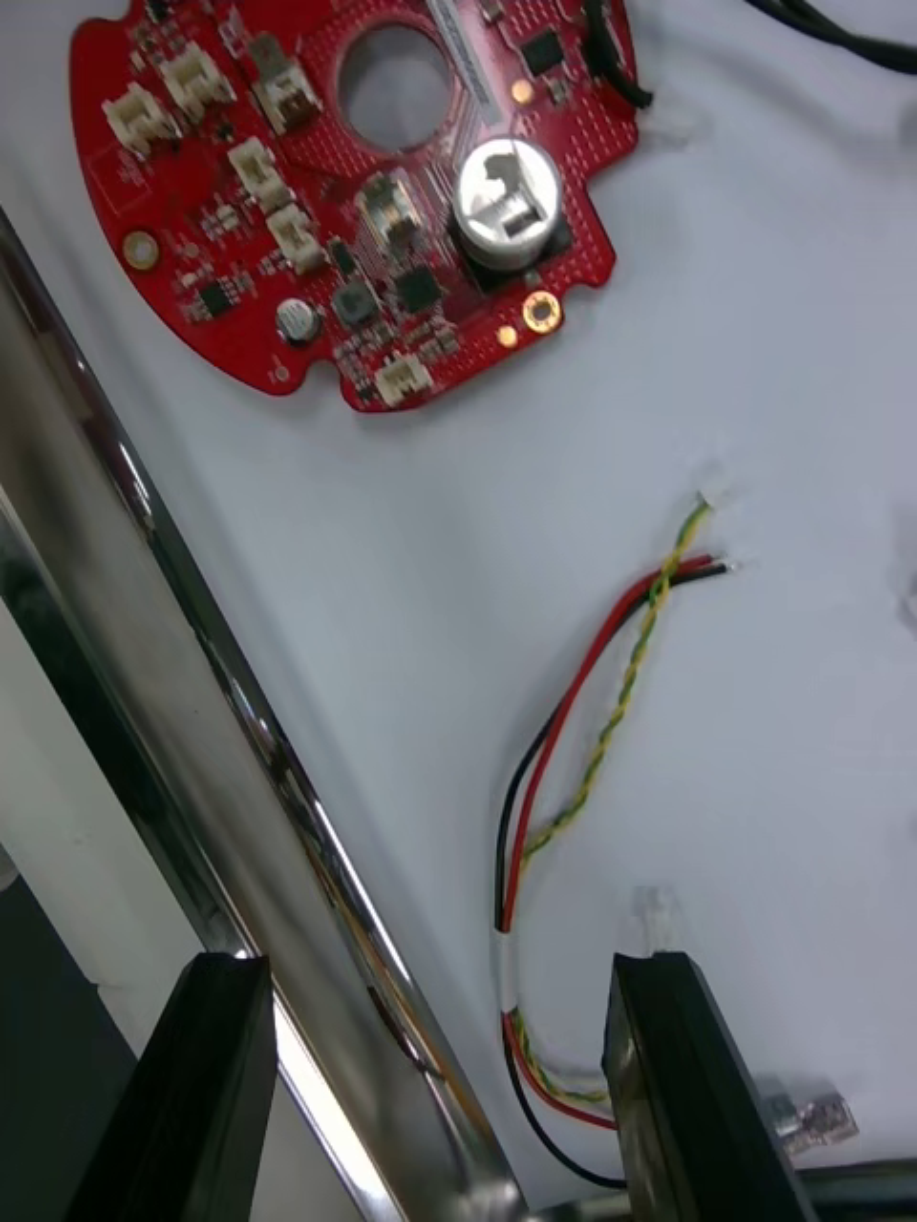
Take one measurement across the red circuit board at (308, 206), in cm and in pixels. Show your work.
Physical size ≈ 8.3 cm
Opposite edges: (94, 206), (591, 206)
Size in pixels = 591 − 94 = 497 px
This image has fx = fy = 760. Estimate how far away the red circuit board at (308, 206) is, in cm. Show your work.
Distance from the camera = focal length × physical size ÷ size in pixels = 760 × 8.3 ÷ 497 = 12.7 cm
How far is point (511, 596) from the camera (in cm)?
14.9
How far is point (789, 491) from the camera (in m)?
0.133
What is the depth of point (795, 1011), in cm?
16.7
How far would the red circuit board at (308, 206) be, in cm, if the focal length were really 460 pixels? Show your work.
Distance from the camera = focal length × physical size ÷ size in pixels = 460 × 8.3 ÷ 497 = 7.7 cm
